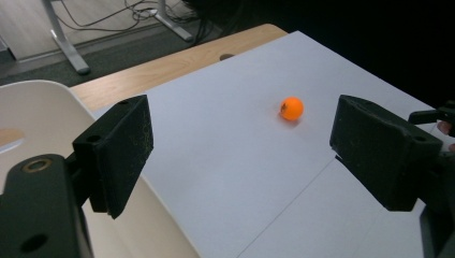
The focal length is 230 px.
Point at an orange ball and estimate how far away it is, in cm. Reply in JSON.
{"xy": [291, 110], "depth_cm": 39.3}
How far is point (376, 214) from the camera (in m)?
0.323
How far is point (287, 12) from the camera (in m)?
1.303
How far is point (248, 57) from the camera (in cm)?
53.2
